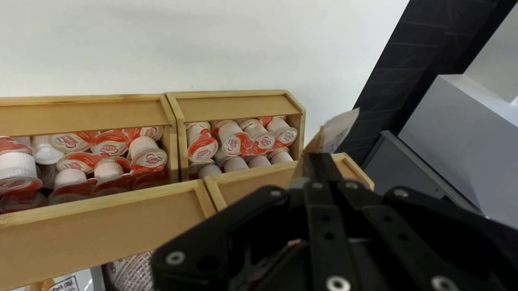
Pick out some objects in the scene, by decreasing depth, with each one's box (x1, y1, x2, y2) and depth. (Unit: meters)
- white creamer cup: [270, 152, 293, 164], 0.381 m
- white creamer cup: [267, 118, 298, 148], 0.371 m
- white creamer cup: [248, 156, 272, 169], 0.365 m
- white creamer cup: [224, 157, 249, 173], 0.346 m
- white creamer cup: [198, 164, 222, 179], 0.336 m
- white creamer cup: [213, 120, 250, 156], 0.335 m
- wooden storage box: [166, 90, 305, 181], 0.322 m
- white creamer cup: [186, 122, 219, 162], 0.316 m
- white creamer cup: [94, 162, 124, 184], 0.297 m
- white creamer cup: [129, 136, 168, 169], 0.288 m
- white creamer cup: [54, 169, 87, 190], 0.286 m
- white creamer cup: [31, 135, 64, 165], 0.271 m
- white creamer cup: [0, 192, 48, 214], 0.269 m
- wooden storage box: [0, 94, 179, 183], 0.256 m
- wooden storage box: [204, 153, 374, 211], 0.247 m
- white creamer cup: [0, 152, 38, 179], 0.246 m
- wooden storage box: [0, 180, 215, 290], 0.181 m

